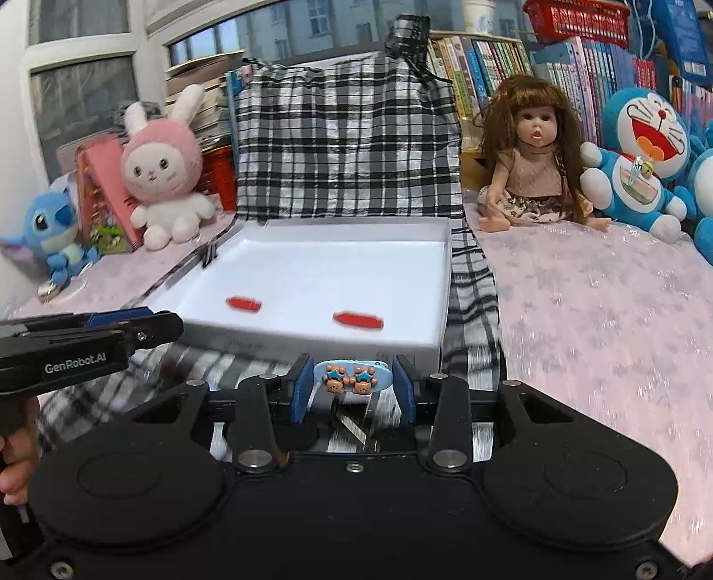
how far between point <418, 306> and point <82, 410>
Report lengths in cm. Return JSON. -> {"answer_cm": 34.0}
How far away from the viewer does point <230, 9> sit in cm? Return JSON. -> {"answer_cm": 61.8}
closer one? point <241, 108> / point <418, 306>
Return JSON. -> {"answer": "point <418, 306>"}
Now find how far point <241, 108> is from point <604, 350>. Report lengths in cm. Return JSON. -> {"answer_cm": 63.3}
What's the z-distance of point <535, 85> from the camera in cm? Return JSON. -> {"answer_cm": 35.4}
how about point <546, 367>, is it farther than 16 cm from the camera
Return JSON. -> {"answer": true}
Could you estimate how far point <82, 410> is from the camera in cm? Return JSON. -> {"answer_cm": 21.6}
